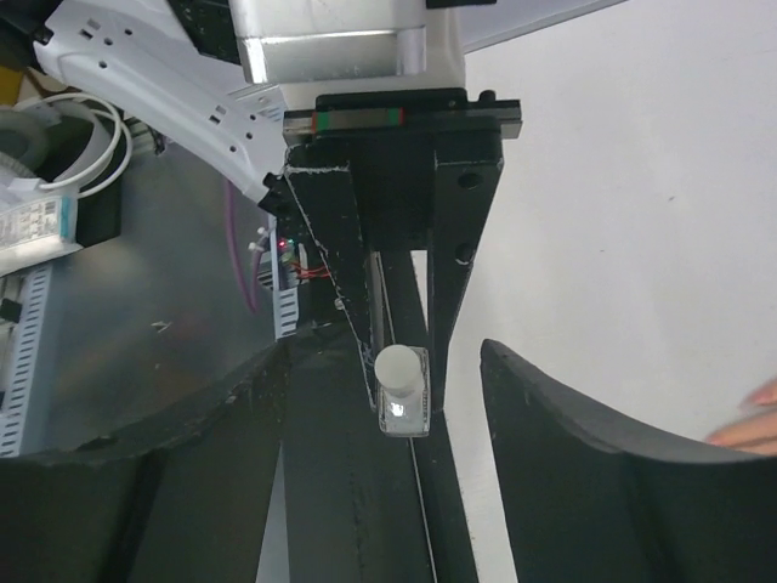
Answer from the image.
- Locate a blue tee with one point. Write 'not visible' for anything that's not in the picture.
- not visible
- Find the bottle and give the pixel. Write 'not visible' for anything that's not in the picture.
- (403, 391)
